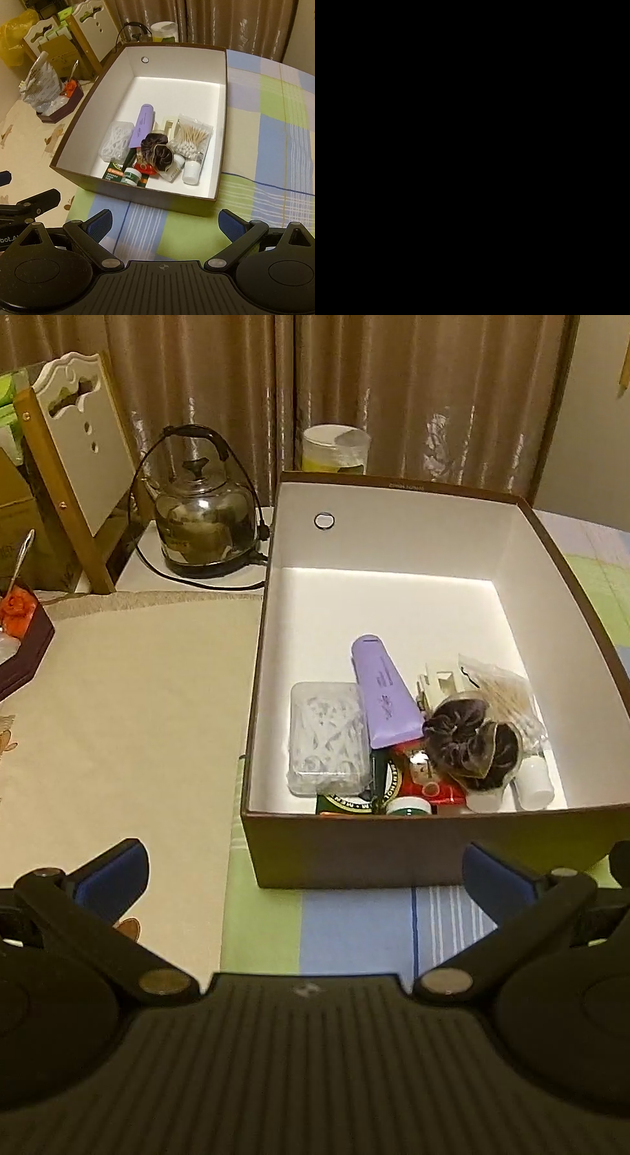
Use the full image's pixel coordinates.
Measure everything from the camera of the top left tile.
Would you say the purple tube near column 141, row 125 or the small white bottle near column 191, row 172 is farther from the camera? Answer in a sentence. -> That would be the purple tube.
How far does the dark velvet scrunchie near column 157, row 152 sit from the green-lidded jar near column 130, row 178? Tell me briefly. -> approx 70 mm
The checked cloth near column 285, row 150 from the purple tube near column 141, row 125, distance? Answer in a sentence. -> My estimate is 313 mm.
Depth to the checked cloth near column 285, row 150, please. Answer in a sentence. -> Its depth is about 320 mm.
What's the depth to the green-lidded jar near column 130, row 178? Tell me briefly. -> 312 mm.
